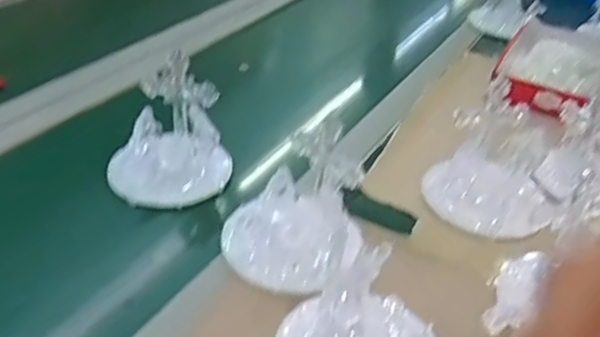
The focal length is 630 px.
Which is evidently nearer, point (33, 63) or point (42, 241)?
point (42, 241)

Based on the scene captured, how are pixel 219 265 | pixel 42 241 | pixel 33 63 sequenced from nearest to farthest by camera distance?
pixel 219 265 → pixel 42 241 → pixel 33 63

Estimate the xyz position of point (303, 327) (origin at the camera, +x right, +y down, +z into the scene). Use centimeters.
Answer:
(0.3, 12.5, 49.1)

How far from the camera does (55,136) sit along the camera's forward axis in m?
0.663

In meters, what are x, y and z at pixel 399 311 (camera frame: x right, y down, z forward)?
(0.079, 0.114, 0.501)

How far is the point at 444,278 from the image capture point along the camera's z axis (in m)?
0.577

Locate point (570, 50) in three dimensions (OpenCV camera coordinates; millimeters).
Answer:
(414, -182, 960)

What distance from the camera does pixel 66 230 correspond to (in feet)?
2.170

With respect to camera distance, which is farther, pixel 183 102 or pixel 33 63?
pixel 33 63

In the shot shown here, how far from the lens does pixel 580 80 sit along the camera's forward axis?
35.58 inches

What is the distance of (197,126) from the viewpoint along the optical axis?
0.664 metres

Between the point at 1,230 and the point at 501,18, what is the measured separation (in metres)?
0.888

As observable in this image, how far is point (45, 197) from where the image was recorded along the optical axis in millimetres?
658

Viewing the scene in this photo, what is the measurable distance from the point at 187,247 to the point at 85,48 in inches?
39.95

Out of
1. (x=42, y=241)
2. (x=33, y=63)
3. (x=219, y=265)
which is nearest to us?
(x=219, y=265)

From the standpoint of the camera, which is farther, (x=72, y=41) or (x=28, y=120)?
(x=72, y=41)

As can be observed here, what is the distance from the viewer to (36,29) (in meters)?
1.474

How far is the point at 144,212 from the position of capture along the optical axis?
67.9 cm

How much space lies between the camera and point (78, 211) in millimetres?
667

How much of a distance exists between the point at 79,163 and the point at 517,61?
65.4 cm

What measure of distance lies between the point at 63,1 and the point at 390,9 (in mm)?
834

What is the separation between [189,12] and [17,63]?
0.427 meters

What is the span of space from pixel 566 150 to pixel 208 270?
0.434 meters
